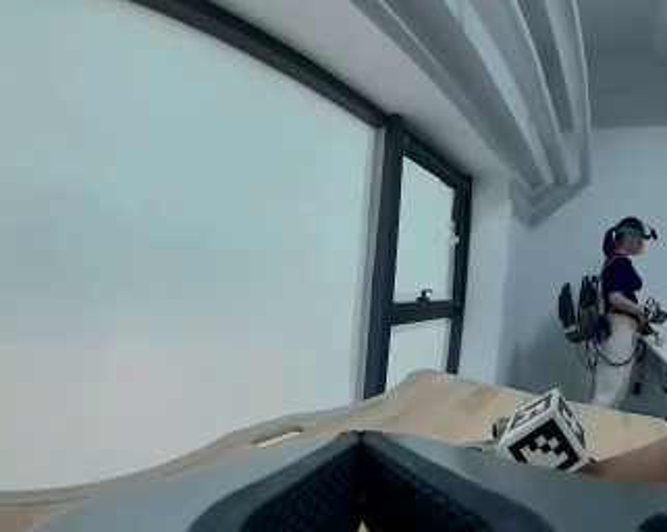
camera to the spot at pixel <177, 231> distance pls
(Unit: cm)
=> about 81.2 cm
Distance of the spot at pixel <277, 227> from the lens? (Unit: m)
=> about 1.048 m
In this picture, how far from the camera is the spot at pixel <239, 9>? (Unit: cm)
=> about 76.5 cm
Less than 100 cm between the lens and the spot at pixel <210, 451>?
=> yep
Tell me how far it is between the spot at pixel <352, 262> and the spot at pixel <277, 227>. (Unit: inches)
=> about 15.8 in
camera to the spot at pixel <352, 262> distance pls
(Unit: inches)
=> about 52.2 in
